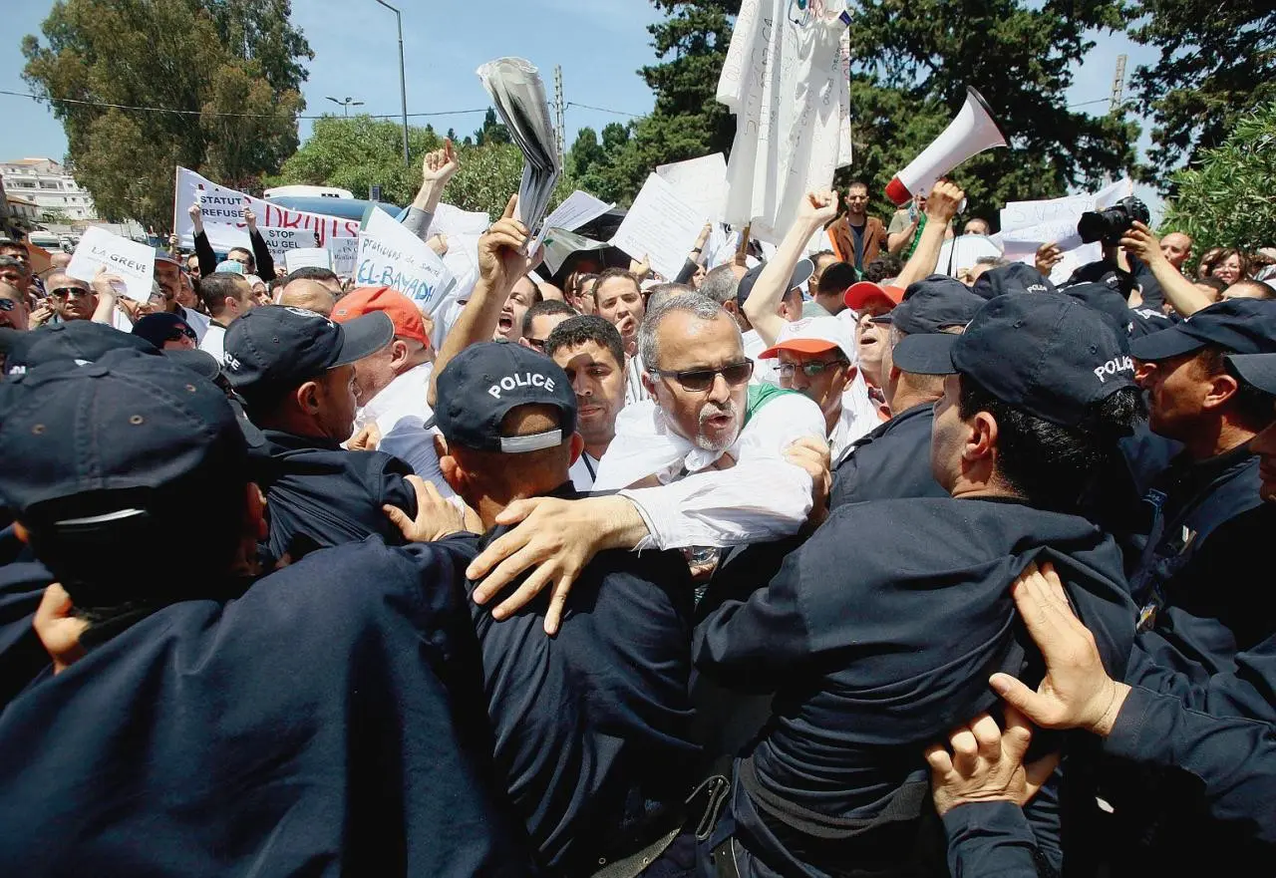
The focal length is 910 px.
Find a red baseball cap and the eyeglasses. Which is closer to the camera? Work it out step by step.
Red baseball cap: at (383, 304), depth ≈ 180.1 cm
Eyeglasses: at (709, 376), depth ≈ 138.6 cm
Compare the depths: 138.6 < 180.1
Closer: eyeglasses
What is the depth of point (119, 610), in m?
0.752
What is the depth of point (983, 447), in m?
0.954
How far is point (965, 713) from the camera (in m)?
0.901
